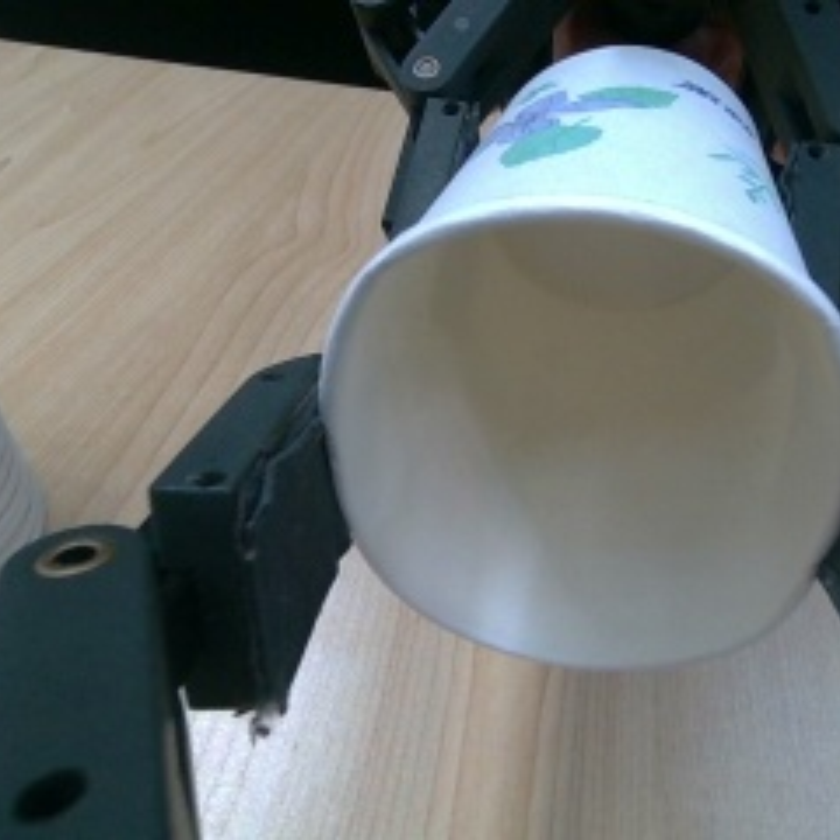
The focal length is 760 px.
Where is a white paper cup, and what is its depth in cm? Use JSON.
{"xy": [596, 393], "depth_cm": 13.1}
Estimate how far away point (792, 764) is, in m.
0.189
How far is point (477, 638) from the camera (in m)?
0.100
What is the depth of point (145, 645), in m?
0.061
